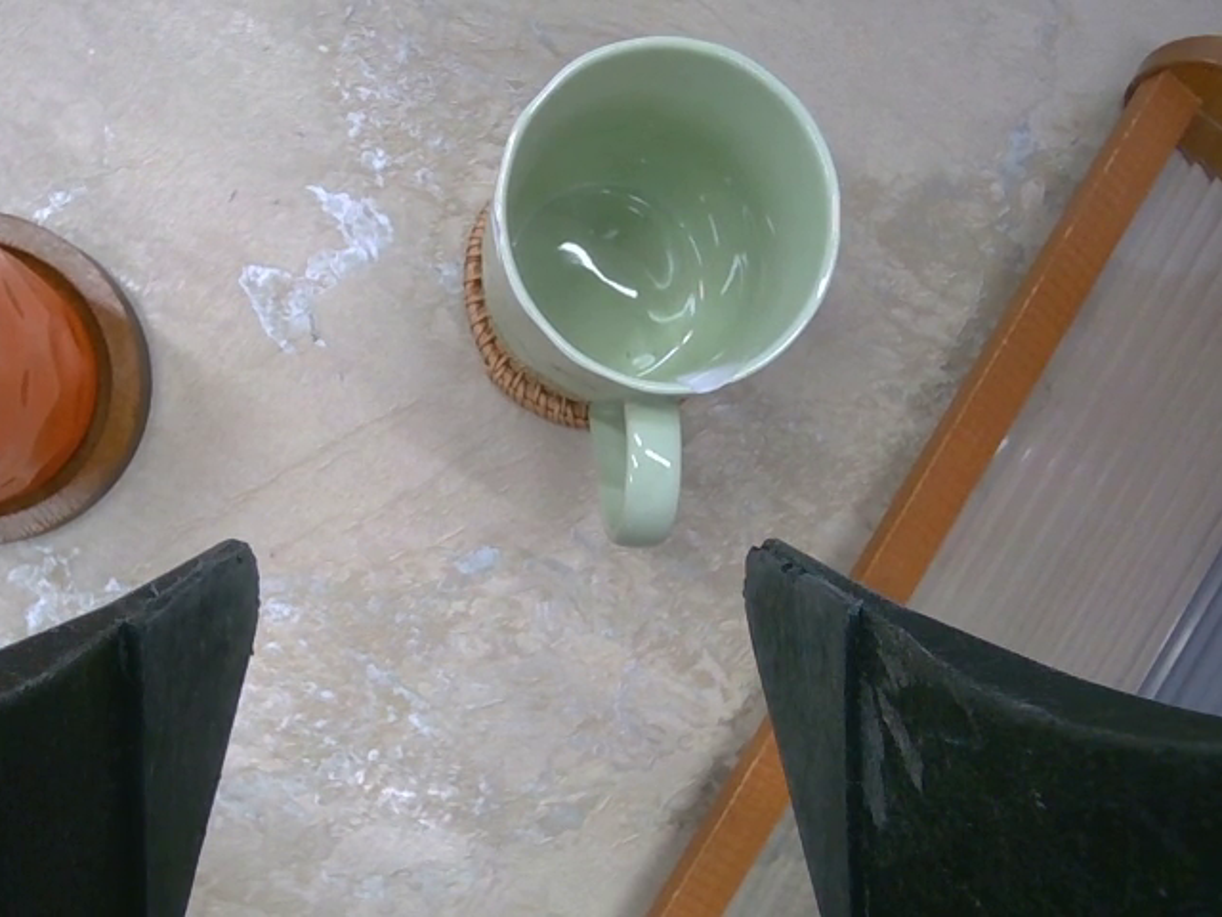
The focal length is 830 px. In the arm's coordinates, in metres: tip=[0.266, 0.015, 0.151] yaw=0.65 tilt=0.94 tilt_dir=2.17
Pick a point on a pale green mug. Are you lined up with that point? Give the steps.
Pale green mug: pixel (659, 239)
Where the gripper would land if lowered vertically: (475, 531)
Offset right in the picture ≈ 0.063 m
Offset up in the picture ≈ 0.101 m
Picture right, in the arm's axes = (cos(yaw), sin(yaw)) = (cos(0.65), sin(0.65)) = (0.796, 0.605)
Picture up, in the arm's axes = (-sin(yaw), cos(yaw)) = (-0.605, 0.796)
Move = offset right * picture right + offset up * picture up = 0.063 * (0.796, 0.605) + 0.101 * (-0.605, 0.796) = (-0.011, 0.119) m
Target = tip + move = (0.266, 0.015) + (-0.011, 0.119) = (0.255, 0.134) m
Distance to move = sqrt((-0.011)^2 + 0.119^2) = 0.120 m
Lined up (within 0.02 m)? 0.120 >= 0.02, so no
